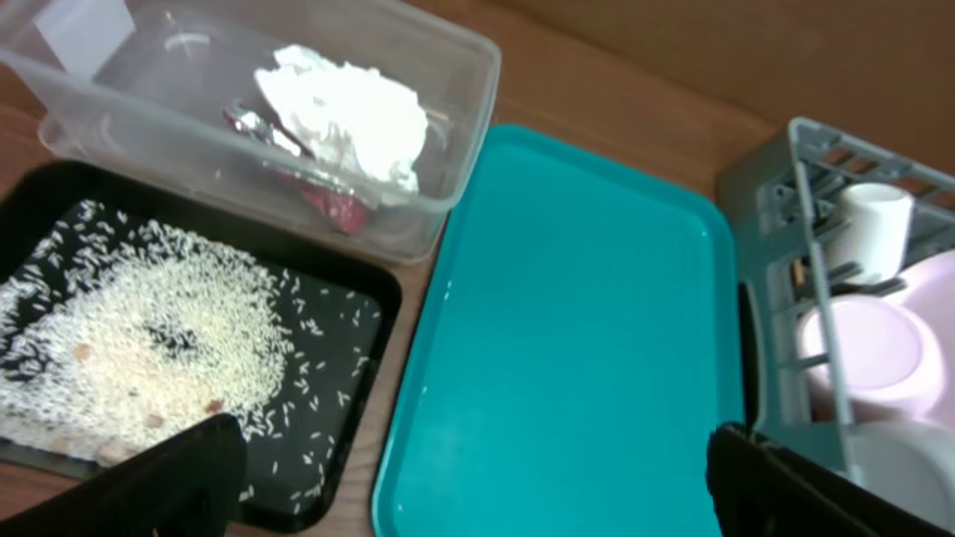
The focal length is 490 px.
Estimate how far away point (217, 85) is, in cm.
43.8
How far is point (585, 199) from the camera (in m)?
0.510
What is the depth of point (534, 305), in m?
0.439
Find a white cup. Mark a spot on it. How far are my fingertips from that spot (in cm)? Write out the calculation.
Where the fingertips would meet: at (475, 441), depth ≈ 9.5 cm
White cup: at (873, 203), depth ≈ 46.4 cm
Ahead = object depth − fingertip depth = 46.4 − 9.5 = 36.9 cm
Right of the fingertips ≈ 38.2 cm
Down from the fingertips ≈ -9.8 cm
Straight-line distance = √(ahead² + right² + down²) = √(36.9² + 38.2² + (-9.8)²) = 54.0 cm
